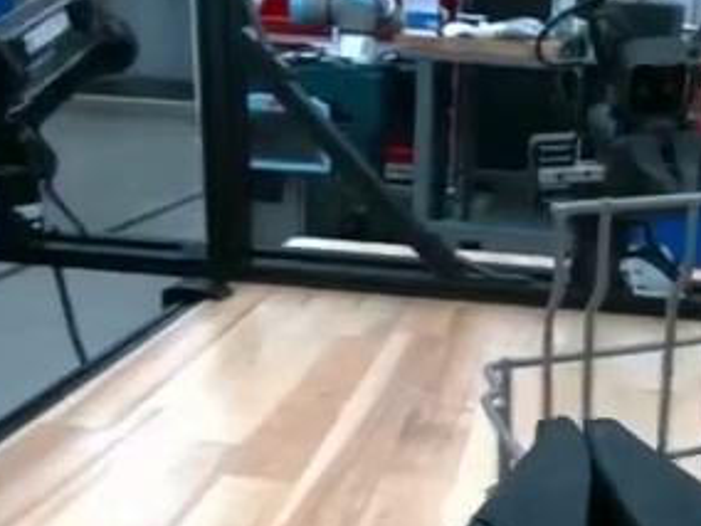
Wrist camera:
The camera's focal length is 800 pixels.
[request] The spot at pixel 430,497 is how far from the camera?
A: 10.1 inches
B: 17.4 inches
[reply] B
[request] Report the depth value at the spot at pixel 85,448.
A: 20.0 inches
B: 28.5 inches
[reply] A
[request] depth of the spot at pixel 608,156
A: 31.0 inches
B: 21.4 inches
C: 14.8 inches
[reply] B
